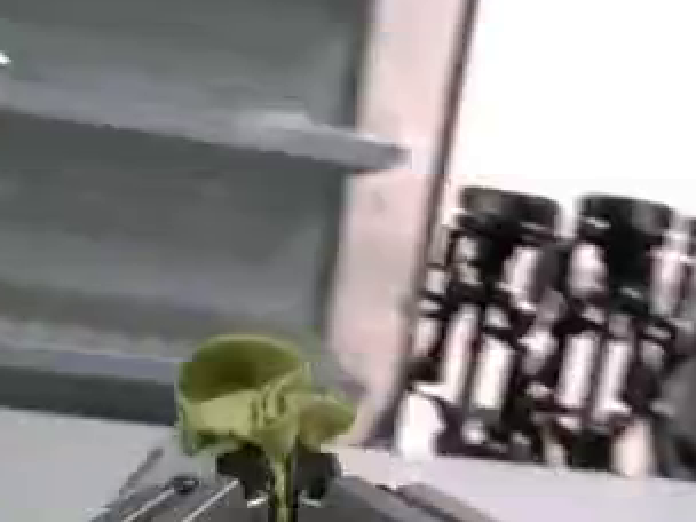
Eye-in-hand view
1. How much farther from the camera is the spot at (669,161) than the spot at (333,170)?
0.51 m
2. If I'm looking through this camera, how far away is the spot at (388,344)?
1.62 m
3. how far away is the spot at (330,236) from the camera in this shot
1.50 m
